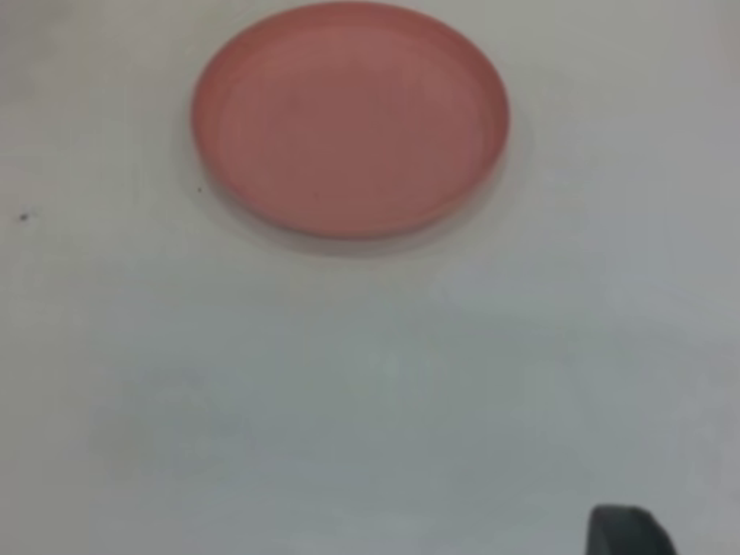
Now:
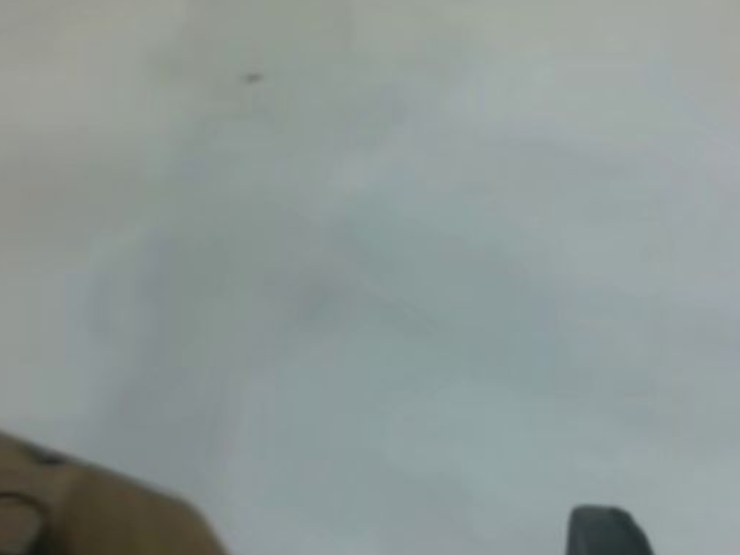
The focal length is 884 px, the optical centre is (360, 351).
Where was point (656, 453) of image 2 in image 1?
[461, 494]
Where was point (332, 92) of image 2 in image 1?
[116, 213]
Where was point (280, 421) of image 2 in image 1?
[97, 531]
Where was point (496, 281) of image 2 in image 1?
[293, 362]
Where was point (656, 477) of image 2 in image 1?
[464, 515]
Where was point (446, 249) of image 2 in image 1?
[243, 340]
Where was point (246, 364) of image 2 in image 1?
[56, 481]
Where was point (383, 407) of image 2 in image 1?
[201, 497]
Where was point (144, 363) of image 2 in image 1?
out of view
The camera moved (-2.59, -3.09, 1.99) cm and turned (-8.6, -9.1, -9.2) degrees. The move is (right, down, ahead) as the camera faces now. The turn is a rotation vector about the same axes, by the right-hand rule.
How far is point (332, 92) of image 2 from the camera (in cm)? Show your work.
In image 1: (116, 213)
Lens distortion: small
Without the rotation = (116, 213) rotated by (8.6, 9.1, 9.2) degrees = (291, 52)
Parallax in x = 291 - 332 = -41 px
Pixels from centre = 291 - 360 = -69 px
Depth = (focal length * move right - pixels from centre * move ahead) / parallax = (884 * (-2.59) - (-69) * 1.99) / (-41) = (-2289.56 - (-137.31)) / (-41) = -2152.25 / (-41) = 52.5 cm
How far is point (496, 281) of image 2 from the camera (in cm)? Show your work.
In image 1: (293, 362)
Lens distortion: small
Without the rotation = (293, 362) rotated by (8.6, 9.1, 9.2) degrees = (443, 229)
Parallax in x = 443 - 496 = -53 px
Pixels from centre = 443 - 360 = 83 px
Depth = (focal length * move right - pixels from centre * move ahead) / parallax = (884 * (-2.59) - 83 * 1.99) / (-53) = (-2289.56 - 165.17) / (-53) = -2454.73 / (-53) = 46.3 cm
